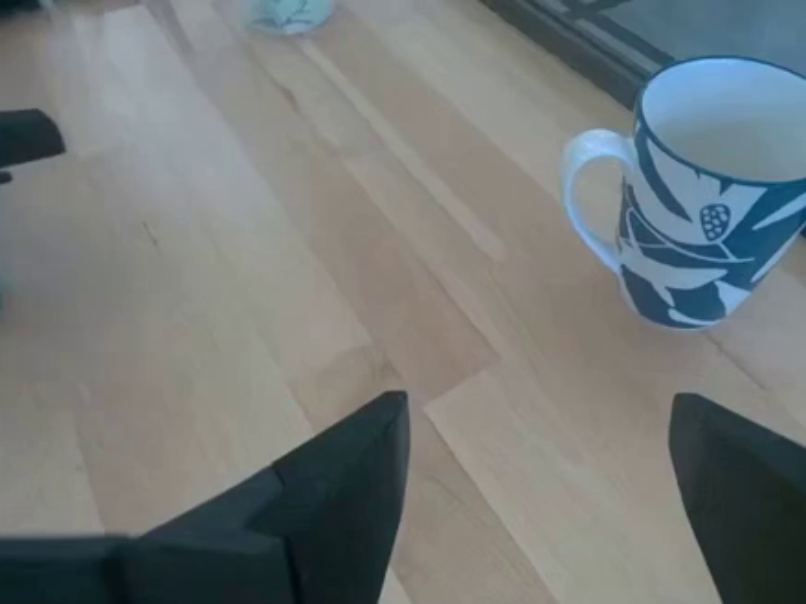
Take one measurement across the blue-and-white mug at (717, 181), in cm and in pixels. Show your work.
Physical span ≈ 9.4 cm
Edge pixels: (643, 88), (779, 259)
Span in the image = √((779 − 643)² + (259 − 88)²) = 218 px
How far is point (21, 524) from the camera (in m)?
0.249
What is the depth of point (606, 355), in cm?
30.3
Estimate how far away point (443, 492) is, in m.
0.259
